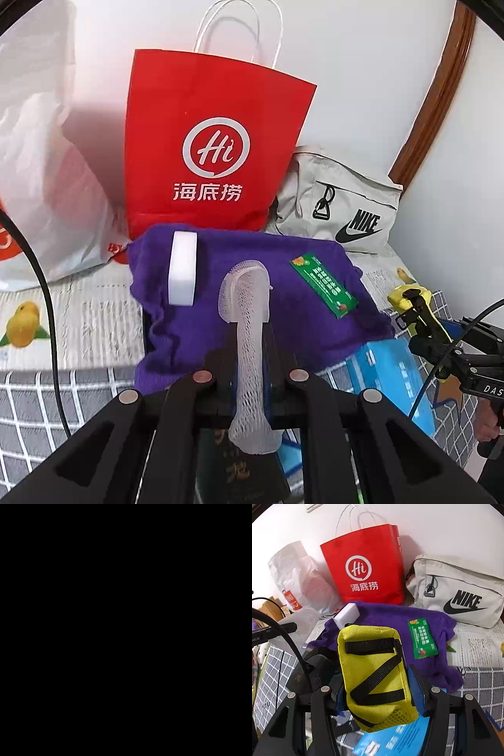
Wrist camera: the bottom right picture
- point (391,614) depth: 368 mm
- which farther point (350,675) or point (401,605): point (401,605)
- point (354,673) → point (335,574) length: 375 mm
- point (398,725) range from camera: 81 mm
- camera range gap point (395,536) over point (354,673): 163 mm
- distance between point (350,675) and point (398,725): 63 mm
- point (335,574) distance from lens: 359 mm
